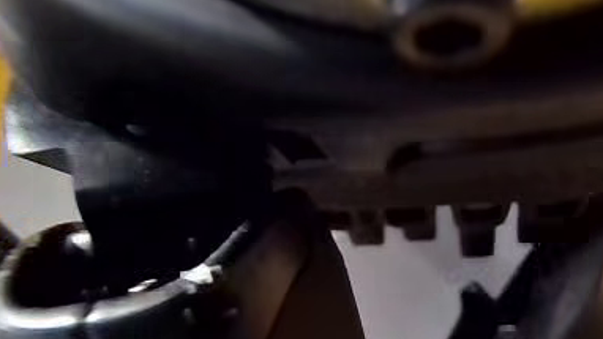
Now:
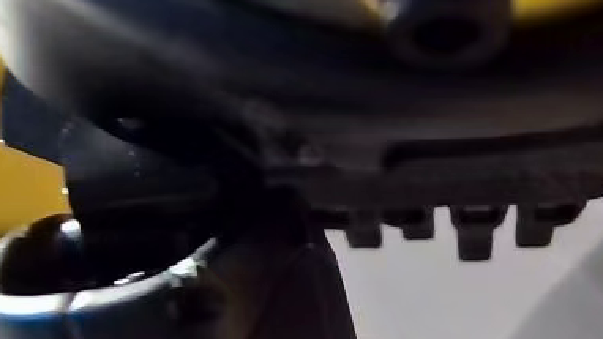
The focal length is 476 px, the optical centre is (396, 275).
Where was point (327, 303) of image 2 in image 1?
on the gripper
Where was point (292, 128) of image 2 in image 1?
on the gripper
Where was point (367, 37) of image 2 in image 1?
on the gripper
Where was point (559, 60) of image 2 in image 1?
on the gripper
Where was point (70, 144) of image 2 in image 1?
on the gripper
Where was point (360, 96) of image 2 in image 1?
on the gripper
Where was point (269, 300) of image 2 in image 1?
on the gripper
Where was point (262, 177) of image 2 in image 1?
on the gripper
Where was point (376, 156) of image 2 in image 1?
on the gripper
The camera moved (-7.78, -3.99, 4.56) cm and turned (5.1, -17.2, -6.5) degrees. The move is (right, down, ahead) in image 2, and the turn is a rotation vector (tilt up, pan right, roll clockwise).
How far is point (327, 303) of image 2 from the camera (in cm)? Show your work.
Same point in image 1: it moves with the camera, so can't triangulate
Estimated depth: about 7.0 cm
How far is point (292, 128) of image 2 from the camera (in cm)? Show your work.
Same point in image 1: it moves with the camera, so can't triangulate
Estimated depth: about 5.7 cm
